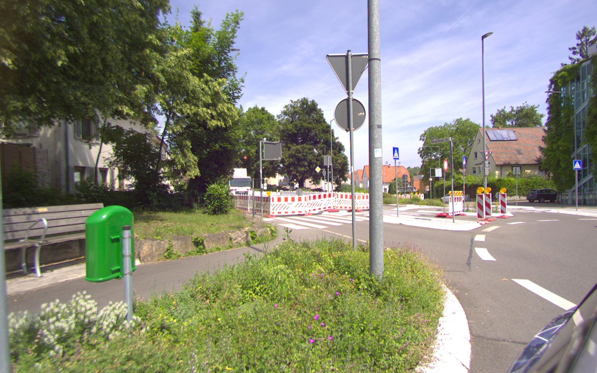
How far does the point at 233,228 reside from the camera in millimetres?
8157

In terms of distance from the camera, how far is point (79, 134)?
16398 millimetres

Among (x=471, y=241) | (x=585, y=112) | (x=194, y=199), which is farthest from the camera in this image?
(x=585, y=112)

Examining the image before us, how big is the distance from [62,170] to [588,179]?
4042cm

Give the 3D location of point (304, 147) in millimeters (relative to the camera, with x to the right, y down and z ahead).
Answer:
(766, -5009, 41212)

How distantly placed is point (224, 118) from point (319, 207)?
8.21m

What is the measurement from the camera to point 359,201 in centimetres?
1974

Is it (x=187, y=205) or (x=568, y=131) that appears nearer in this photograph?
(x=187, y=205)

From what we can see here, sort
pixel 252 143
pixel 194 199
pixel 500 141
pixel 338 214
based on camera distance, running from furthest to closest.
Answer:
pixel 500 141
pixel 252 143
pixel 338 214
pixel 194 199

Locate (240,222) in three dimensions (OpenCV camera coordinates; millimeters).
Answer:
(-1783, 1050, 9512)

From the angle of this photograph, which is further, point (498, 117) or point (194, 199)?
point (498, 117)

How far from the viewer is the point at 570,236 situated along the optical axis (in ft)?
31.4

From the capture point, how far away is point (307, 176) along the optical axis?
43300mm

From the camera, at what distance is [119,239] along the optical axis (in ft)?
20.0

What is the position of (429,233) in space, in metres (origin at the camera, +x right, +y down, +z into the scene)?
(4.18, 1.45, 9.99)

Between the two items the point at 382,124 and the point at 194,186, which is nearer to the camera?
the point at 382,124

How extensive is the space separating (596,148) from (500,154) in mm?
25677

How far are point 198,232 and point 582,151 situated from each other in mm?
36506

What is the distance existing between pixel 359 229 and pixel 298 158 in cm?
3079

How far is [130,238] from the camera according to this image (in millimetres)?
6175

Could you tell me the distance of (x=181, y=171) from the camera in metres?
11.6

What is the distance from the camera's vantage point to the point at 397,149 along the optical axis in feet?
48.6

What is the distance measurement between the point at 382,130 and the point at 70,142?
17.6 meters
